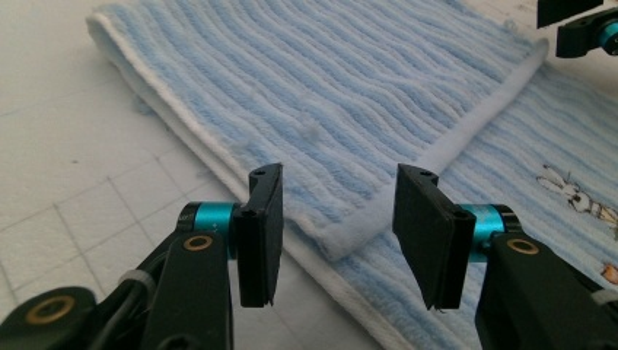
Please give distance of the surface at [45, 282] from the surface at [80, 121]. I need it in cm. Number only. 7.4
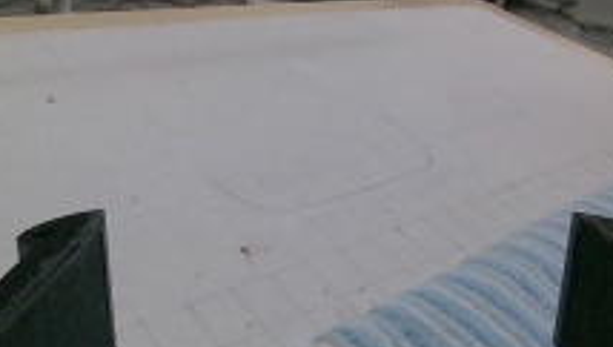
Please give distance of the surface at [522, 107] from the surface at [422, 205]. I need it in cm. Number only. 19.3
